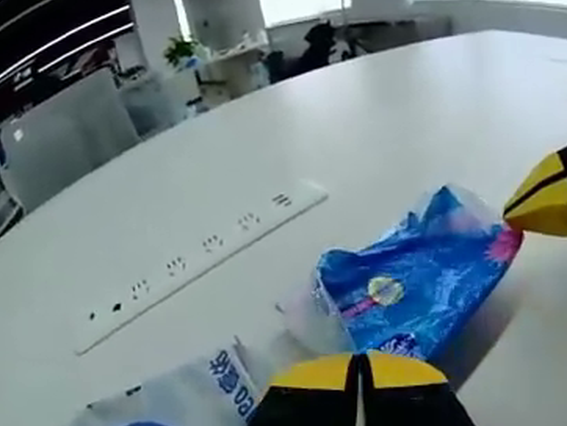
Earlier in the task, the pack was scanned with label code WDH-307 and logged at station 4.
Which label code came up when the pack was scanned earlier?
The label code scanned earlier was WDH-307.
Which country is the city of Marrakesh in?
Marrakesh is in Morocco.
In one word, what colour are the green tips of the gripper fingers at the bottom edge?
Yellow
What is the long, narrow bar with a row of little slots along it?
It is a power strip with several sockets.
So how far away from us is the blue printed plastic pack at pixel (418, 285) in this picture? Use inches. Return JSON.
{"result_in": 6.3}
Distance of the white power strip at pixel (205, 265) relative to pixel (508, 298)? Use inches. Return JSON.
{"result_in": 9.6}
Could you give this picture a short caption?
Grippers near crinkly plastic packaging
